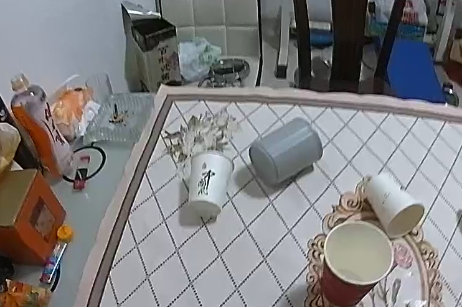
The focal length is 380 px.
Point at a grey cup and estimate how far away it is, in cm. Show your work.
Location: (284, 152)
Opposite edges: (272, 130), (298, 176)
Size in pixels = √((298 - 272)² + (176 - 130)²) = 53 px
True size ≈ 9.0 cm
Distance from the camera = focal length · true size / size in pixels = 380 · 9.0 / 53 = 64.5 cm
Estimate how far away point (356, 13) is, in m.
1.185
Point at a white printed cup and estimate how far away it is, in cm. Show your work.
Location: (207, 183)
Opposite edges: (187, 182), (227, 190)
Size in pixels = √((227 - 187)² + (190 - 182)²) = 41 px
True size ≈ 6.6 cm
Distance from the camera = focal length · true size / size in pixels = 380 · 6.6 / 41 = 61.2 cm
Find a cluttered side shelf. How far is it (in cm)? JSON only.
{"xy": [97, 206], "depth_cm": 67.2}
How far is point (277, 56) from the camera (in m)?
2.249
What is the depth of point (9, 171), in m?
0.578
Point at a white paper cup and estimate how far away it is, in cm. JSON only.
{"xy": [394, 205], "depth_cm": 54.5}
